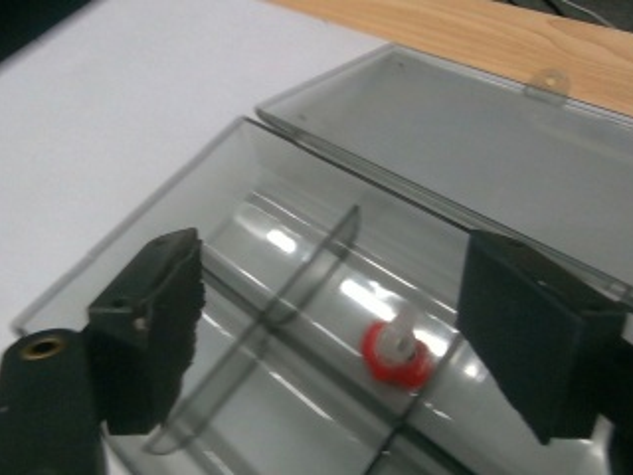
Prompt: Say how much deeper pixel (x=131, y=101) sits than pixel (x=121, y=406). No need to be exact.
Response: 212 mm

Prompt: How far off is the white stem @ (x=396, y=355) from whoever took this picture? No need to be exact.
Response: 168 mm

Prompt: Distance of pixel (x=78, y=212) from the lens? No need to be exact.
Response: 231 mm

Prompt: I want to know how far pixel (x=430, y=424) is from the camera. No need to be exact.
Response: 155 mm

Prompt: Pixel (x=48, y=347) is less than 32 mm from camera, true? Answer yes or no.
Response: no

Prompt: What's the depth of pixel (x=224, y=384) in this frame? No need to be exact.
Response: 165 mm

